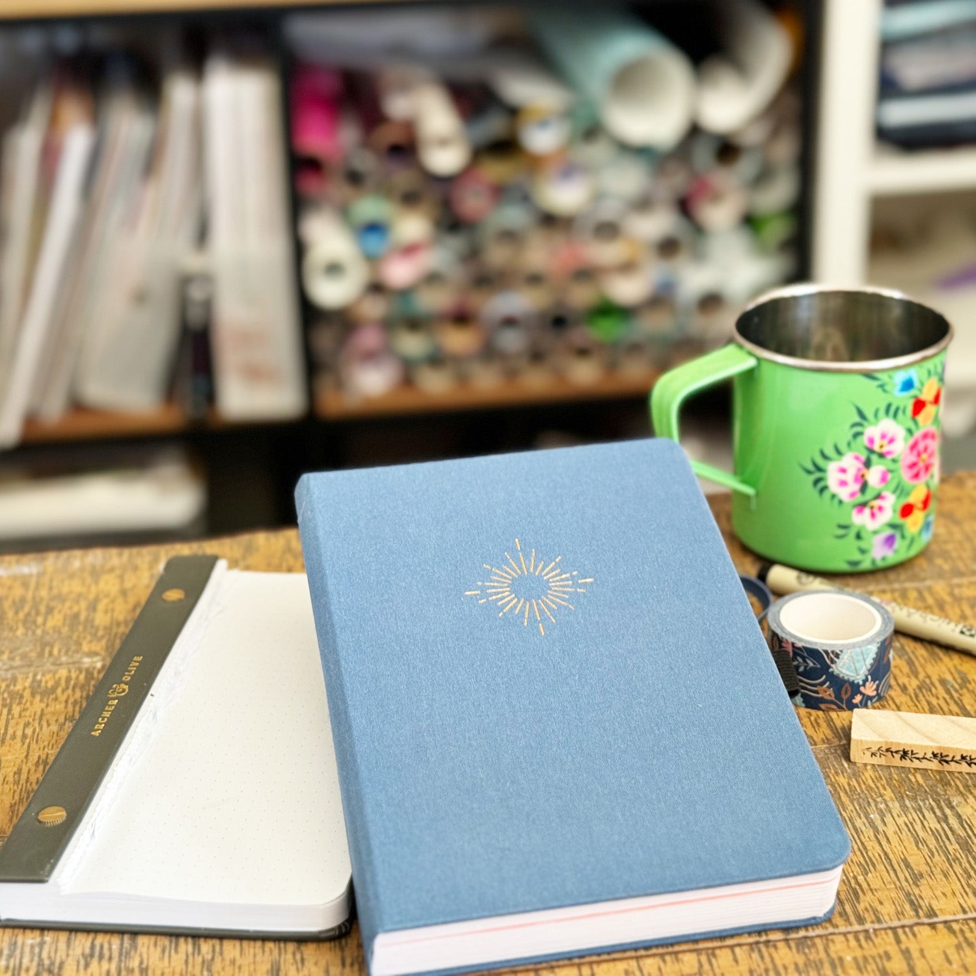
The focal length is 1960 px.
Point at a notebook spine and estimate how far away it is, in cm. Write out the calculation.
Pixel: (339, 719)
Endpoints: (304, 477), (370, 958)
Apparent size = sqrt((370 - 304)^2 + (958 - 477)^2) = 486 px
Real size: about 15.2 cm
Distance from the camera = focal length * real size / apparent size = 1960 * 15.2 / 486 = 61.3 cm
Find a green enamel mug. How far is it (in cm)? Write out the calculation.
Pixel: (826, 425)
Endpoints: (808, 284), (846, 571)
Apparent size = sqrt((846 - 808)^2 + (571 - 284)^2) = 290 px
Real size: about 11.2 cm
Distance from the camera = focal length * real size / apparent size = 1960 * 11.2 / 290 = 75.7 cm
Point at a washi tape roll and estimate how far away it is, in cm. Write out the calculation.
Pixel: (835, 647)
Endpoints: (788, 596), (880, 698)
Apparent size = sqrt((880 - 788)^2 + (698 - 596)^2) = 137 px
Real size: about 4.8 cm
Distance from the camera = focal length * real size / apparent size = 1960 * 4.8 / 137 = 68.7 cm
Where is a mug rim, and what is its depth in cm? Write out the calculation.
Pixel: (835, 364)
Endpoints: (735, 323), (950, 341)
Apparent size = sqrt((950 - 735)^2 + (341 - 323)^2) = 216 px
Real size: about 8.1 cm
Distance from the camera = focal length * real size / apparent size = 1960 * 8.1 / 216 = 73.5 cm
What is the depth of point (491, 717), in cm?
61.7
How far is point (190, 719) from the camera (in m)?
0.67
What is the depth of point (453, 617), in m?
0.64
